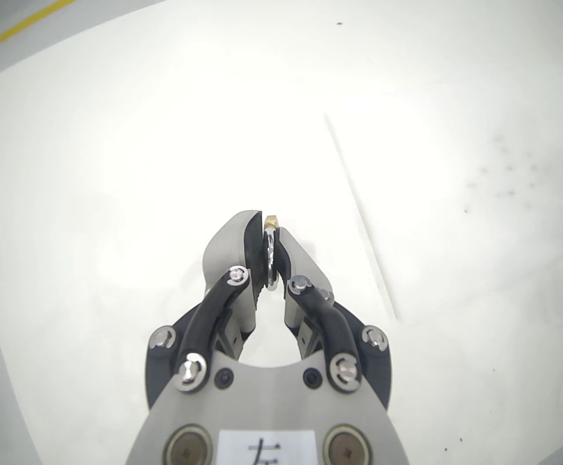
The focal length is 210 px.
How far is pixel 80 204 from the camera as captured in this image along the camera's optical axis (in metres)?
0.185

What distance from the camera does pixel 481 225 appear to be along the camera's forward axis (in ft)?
0.598

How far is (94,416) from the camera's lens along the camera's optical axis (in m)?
0.176

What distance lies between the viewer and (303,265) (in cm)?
10.0

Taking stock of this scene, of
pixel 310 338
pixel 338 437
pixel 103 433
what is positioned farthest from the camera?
pixel 103 433

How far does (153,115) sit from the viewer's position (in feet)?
0.624

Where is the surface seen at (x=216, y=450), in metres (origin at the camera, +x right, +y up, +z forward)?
(-0.013, -0.050, 0.045)

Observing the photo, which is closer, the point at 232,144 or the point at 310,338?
the point at 310,338

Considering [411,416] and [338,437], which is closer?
[338,437]

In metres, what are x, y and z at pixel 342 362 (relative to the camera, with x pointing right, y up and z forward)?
(0.021, -0.039, 0.063)

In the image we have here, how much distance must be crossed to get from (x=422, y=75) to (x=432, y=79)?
0.034ft

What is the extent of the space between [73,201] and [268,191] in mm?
182

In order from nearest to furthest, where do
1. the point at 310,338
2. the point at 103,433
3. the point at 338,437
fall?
the point at 338,437, the point at 310,338, the point at 103,433

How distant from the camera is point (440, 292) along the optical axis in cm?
18.0

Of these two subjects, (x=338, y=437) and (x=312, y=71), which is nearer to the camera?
(x=338, y=437)

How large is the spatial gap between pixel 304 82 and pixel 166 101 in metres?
0.130

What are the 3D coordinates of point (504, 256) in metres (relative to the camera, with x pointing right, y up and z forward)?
(0.214, -0.022, 0.181)

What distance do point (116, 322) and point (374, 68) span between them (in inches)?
13.15

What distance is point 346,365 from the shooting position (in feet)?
0.203

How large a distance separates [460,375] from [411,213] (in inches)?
6.11

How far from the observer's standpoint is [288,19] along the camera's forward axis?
19.6cm

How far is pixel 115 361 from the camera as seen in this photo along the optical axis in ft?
0.584

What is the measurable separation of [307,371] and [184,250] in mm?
152
